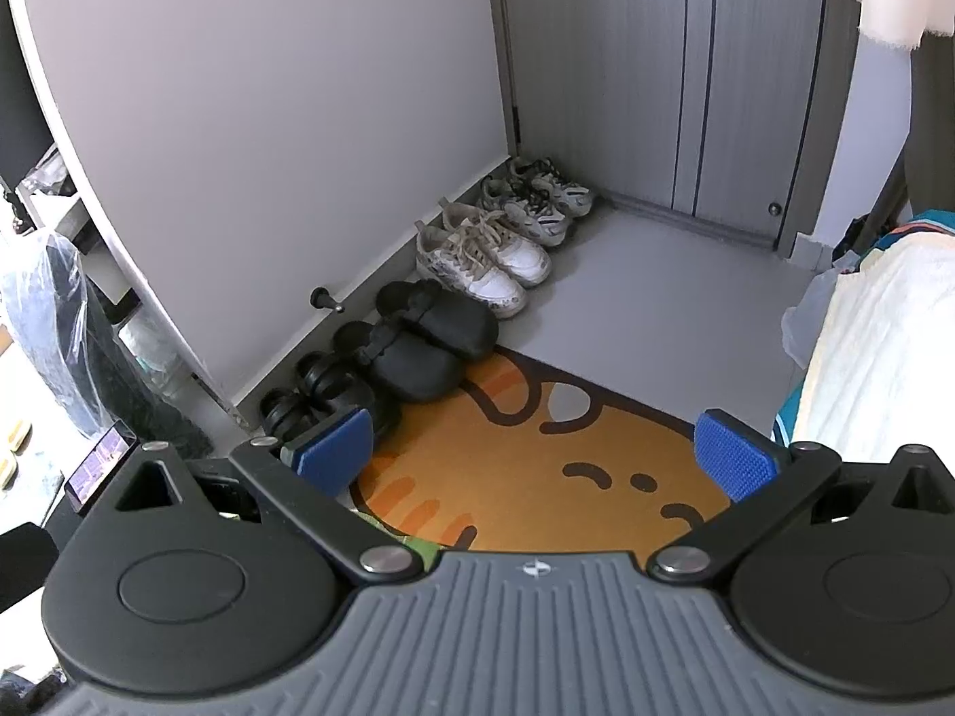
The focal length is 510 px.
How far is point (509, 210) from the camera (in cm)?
106.9
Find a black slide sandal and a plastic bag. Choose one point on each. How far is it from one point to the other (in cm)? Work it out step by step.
Black slide sandal: pixel (454, 321), depth ≈ 88.8 cm
Plastic bag: pixel (801, 321), depth ≈ 82.3 cm
Gap across the image ≈ 61.6 cm
Depth gap = 88.8 − 82.3 = 6.5 cm
Straight-line distance = √(gap across the image² + depth gap²) = √(61.6² + 6.5²) = 61.9 cm
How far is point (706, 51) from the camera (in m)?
0.851
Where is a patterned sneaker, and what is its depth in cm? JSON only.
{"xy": [515, 254], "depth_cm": 99.7}
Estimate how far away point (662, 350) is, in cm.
88.6
